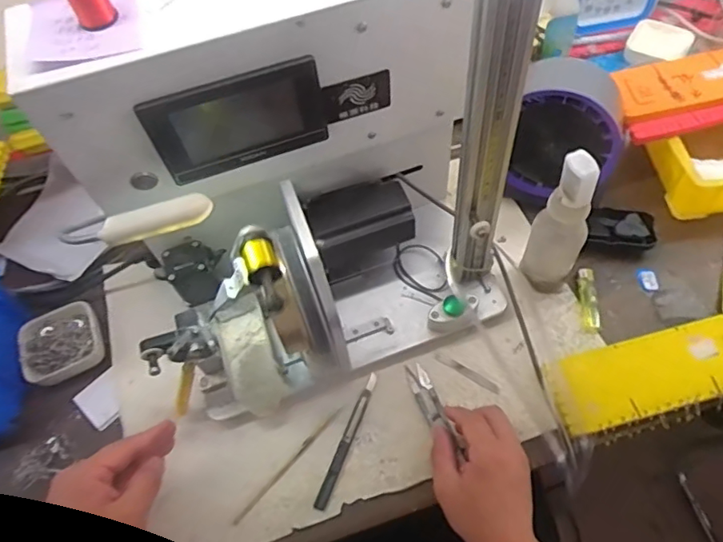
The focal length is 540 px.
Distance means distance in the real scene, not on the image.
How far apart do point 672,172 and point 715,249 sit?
0.109 m

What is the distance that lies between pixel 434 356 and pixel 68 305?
423 millimetres

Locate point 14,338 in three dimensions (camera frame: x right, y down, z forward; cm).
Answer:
(-38.4, 7.5, 61.5)

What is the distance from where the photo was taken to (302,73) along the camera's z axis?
42.1 centimetres

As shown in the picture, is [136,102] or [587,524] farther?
[587,524]

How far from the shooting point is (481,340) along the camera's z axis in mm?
609

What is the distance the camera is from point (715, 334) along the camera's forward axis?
577 mm

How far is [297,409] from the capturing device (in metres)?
0.578

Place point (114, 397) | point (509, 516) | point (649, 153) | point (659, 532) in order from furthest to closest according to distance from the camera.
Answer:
point (659, 532), point (649, 153), point (114, 397), point (509, 516)

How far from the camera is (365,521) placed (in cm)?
52.3

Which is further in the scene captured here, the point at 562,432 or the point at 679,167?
the point at 679,167

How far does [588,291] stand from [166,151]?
473mm

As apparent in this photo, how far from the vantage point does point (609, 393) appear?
552mm

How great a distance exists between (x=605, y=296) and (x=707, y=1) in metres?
0.570

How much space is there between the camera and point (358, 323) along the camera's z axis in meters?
0.606

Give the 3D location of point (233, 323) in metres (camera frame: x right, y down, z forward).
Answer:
(-0.142, 0.058, 0.608)

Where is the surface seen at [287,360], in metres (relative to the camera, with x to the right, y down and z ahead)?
(-0.079, 0.096, 0.585)

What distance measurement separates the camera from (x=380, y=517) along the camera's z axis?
0.523 metres

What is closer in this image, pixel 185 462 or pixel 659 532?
pixel 185 462

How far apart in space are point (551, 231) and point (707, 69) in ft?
1.064

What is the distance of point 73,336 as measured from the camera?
0.617 meters

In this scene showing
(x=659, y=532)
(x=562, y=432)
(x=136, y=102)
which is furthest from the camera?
(x=659, y=532)

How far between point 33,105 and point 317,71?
197mm
